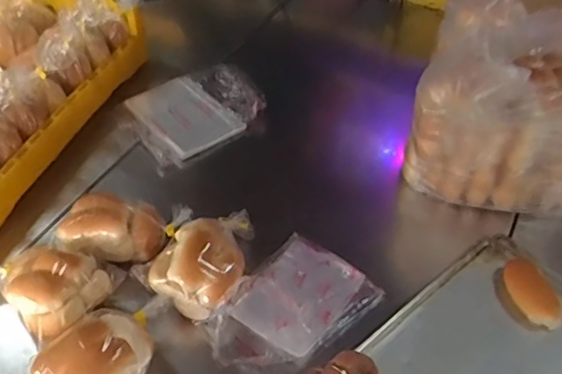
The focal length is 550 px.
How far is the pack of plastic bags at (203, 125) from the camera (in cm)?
98.1
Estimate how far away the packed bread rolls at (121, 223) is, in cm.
75.3
